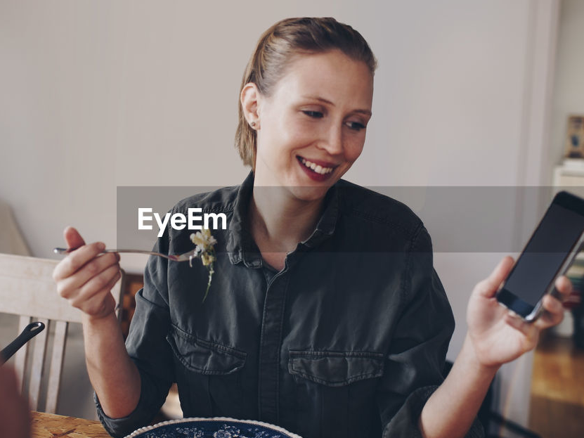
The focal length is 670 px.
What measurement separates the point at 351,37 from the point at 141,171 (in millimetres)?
1640

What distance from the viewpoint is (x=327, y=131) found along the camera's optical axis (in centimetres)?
116

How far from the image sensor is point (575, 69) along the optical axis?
15.1 feet

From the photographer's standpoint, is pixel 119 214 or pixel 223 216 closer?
pixel 223 216

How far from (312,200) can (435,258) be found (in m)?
1.35

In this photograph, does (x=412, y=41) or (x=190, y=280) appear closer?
(x=190, y=280)

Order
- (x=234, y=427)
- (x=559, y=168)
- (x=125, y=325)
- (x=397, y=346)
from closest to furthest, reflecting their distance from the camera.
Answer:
(x=234, y=427), (x=397, y=346), (x=125, y=325), (x=559, y=168)

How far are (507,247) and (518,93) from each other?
0.54m

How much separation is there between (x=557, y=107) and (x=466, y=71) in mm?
2522

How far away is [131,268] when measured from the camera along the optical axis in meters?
2.67

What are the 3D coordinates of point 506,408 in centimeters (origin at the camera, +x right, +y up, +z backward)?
(81, -72, -260)

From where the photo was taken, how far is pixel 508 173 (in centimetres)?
243

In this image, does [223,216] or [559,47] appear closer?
[223,216]

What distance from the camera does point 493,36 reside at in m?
2.40

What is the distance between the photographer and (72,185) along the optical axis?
2737 mm

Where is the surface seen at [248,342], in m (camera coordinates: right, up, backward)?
(-0.08, -0.22, -1.20)

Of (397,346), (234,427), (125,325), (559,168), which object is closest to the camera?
(234,427)

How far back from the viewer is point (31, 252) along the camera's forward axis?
2822 millimetres

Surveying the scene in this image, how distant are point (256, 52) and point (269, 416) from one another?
0.68 m

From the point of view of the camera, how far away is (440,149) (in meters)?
2.45

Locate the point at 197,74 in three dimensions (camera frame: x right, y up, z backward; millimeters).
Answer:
(-371, 564, -2603)

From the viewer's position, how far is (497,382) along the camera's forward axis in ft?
8.37

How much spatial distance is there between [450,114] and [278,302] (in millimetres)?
1468
